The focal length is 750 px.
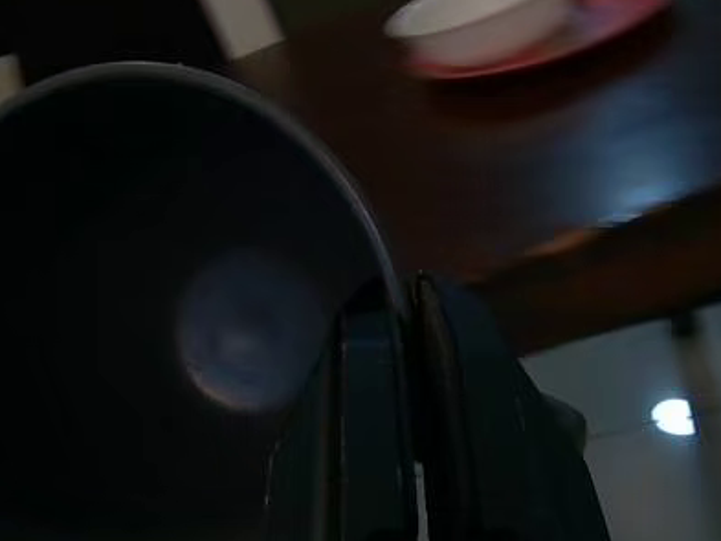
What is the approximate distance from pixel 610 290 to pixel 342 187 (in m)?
0.300

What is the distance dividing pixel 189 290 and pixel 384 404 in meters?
0.079

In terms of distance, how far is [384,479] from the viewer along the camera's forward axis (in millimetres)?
73

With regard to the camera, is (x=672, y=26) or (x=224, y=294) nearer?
(x=224, y=294)

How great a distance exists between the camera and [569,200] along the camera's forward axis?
39.4cm

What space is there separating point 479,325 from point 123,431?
0.083 m

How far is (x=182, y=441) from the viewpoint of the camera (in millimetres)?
146

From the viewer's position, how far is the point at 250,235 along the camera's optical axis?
5.61 inches

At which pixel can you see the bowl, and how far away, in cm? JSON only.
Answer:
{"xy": [127, 342], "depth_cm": 14.7}

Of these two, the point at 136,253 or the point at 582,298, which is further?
the point at 582,298

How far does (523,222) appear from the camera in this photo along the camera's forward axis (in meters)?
0.394

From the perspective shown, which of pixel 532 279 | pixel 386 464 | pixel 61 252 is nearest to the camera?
pixel 386 464

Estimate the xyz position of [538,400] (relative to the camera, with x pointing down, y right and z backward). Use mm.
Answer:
(14, 19, -83)

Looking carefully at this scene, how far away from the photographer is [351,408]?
7.9cm

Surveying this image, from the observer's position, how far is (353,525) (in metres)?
0.070

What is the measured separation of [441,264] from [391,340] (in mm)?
303

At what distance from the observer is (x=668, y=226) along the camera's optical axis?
0.367 meters

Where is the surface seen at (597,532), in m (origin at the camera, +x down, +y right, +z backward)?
(0.025, 0.023, -0.076)
